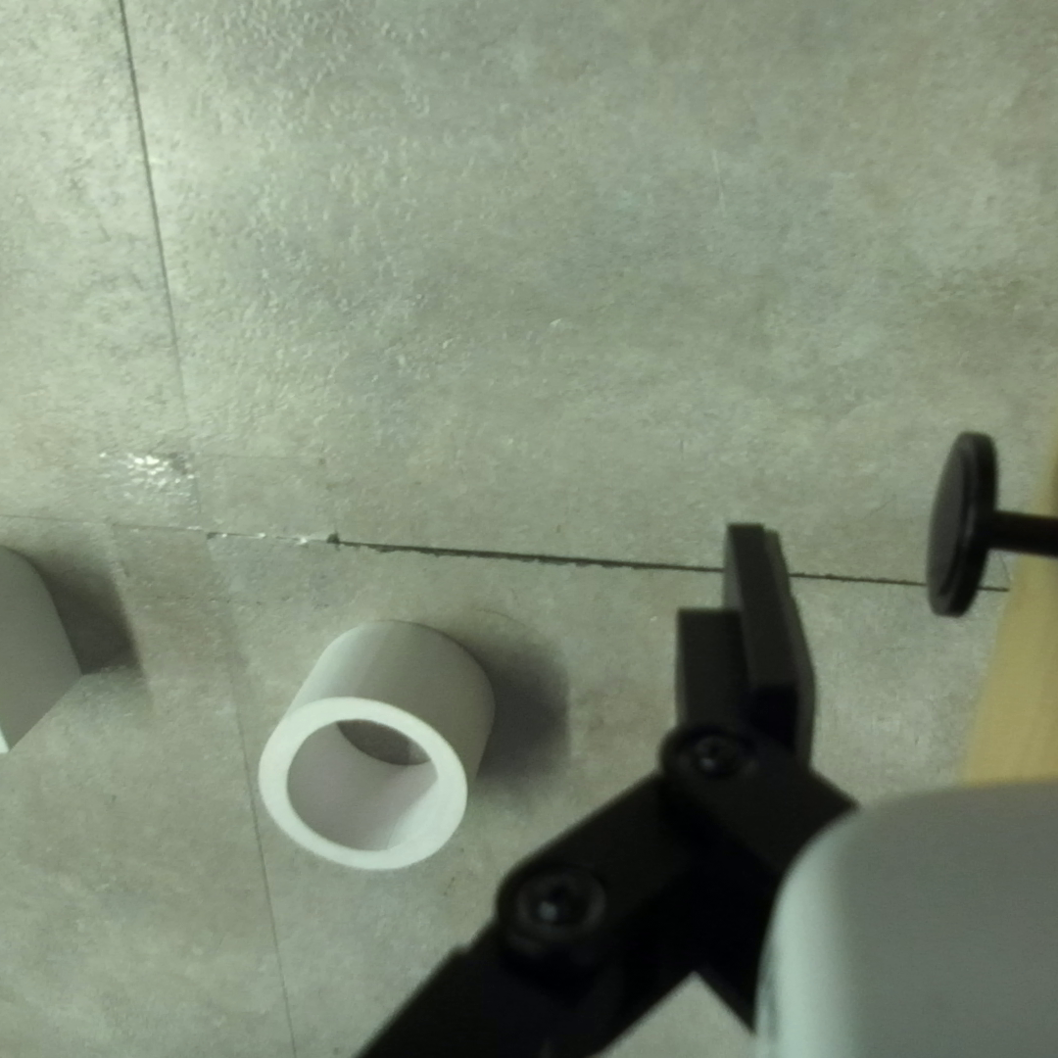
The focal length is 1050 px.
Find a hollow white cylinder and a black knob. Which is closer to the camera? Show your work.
Hollow white cylinder: at (363, 809), depth ≈ 33.5 cm
Black knob: at (971, 527), depth ≈ 15.9 cm
Comparison: 15.9 < 33.5
Closer: black knob
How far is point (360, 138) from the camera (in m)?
0.264
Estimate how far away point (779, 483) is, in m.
0.298
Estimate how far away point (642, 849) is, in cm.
10.2
